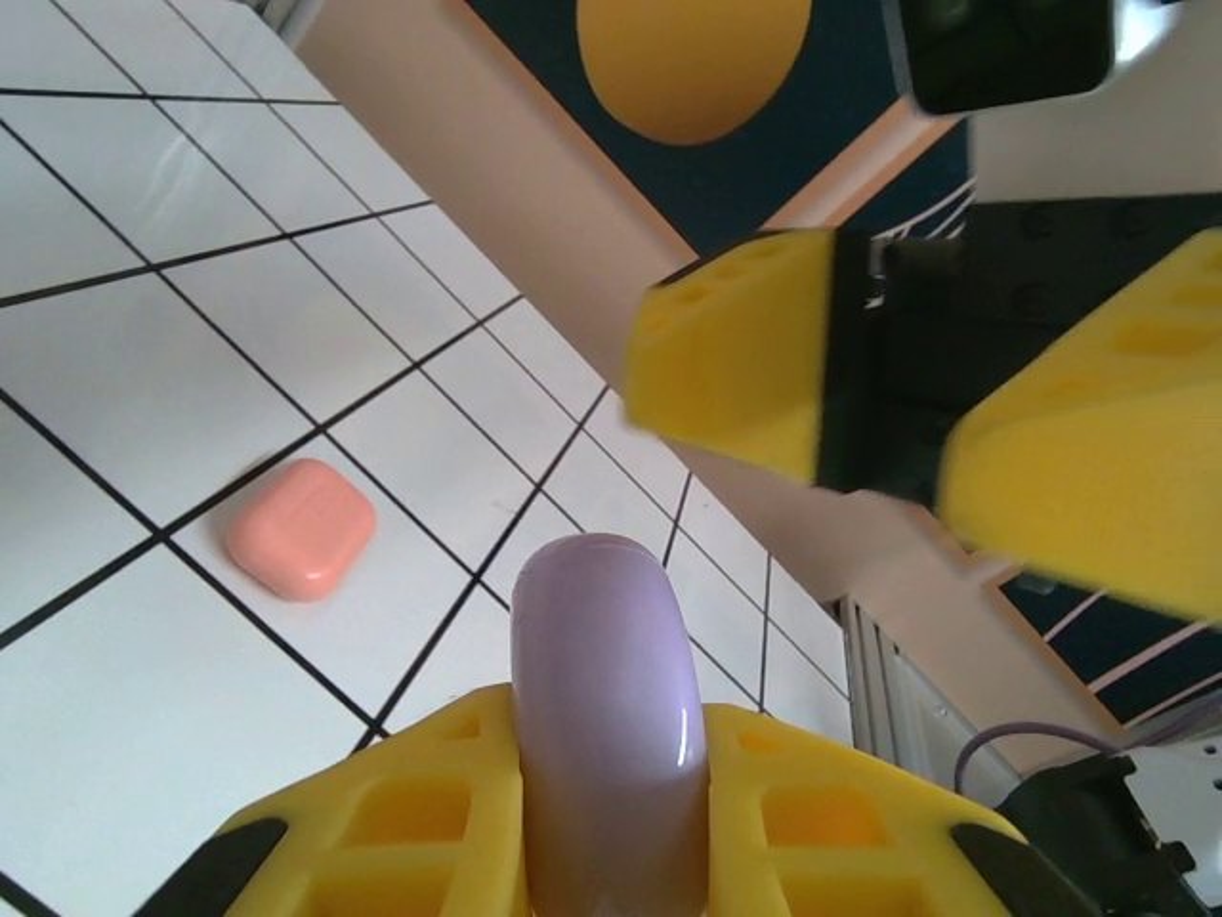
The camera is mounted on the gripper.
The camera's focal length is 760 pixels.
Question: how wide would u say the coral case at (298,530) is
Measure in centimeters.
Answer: Around 4.2 centimeters.

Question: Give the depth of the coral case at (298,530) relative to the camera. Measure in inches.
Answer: Around 10.9 inches.

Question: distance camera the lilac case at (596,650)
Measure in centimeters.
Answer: Around 7.5 centimeters.

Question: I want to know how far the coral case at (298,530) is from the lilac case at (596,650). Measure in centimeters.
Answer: Around 23.0 centimeters.

